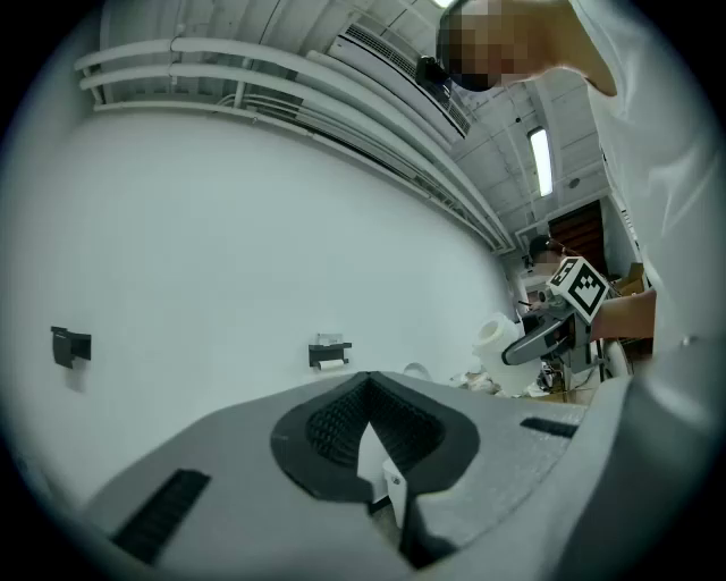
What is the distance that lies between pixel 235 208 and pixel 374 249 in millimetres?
837

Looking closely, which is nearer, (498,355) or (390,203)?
(498,355)

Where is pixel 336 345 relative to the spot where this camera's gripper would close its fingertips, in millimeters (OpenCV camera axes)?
(-131, 192, 595)

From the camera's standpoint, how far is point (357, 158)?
120.6cm

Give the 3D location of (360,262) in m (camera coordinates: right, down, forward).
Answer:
(-0.029, -0.156, 1.015)

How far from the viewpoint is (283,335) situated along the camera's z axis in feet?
2.192

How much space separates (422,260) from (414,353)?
2.563 ft

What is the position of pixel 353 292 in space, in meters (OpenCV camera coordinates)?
(-0.063, 0.020, 0.928)

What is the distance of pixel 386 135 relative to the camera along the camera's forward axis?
114.7 centimetres

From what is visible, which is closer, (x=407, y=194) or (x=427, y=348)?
(x=427, y=348)

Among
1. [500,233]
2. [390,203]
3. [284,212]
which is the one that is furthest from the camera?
[500,233]

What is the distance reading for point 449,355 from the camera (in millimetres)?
1305

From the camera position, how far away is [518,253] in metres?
3.610

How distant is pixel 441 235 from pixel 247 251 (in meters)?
1.880

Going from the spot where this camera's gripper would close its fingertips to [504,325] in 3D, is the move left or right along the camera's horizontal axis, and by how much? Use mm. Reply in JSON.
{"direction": "right", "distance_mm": 190}

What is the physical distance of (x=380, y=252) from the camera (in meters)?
1.140

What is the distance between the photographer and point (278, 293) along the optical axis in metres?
0.701

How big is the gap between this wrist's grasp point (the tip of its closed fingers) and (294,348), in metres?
0.681

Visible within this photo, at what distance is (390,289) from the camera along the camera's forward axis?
1.099 m

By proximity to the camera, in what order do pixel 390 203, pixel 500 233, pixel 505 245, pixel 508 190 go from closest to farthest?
pixel 390 203 → pixel 508 190 → pixel 500 233 → pixel 505 245

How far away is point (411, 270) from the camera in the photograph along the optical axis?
128.7cm

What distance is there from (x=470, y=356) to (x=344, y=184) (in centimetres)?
194.8

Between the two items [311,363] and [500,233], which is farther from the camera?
[500,233]

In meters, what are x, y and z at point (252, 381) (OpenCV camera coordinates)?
(-0.440, 0.366, 0.547)

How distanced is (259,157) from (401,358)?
1523 millimetres

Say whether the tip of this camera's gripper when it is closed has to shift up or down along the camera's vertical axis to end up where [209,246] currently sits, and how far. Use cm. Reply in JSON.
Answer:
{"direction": "up", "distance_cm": 23.1}

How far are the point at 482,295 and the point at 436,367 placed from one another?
158.3cm
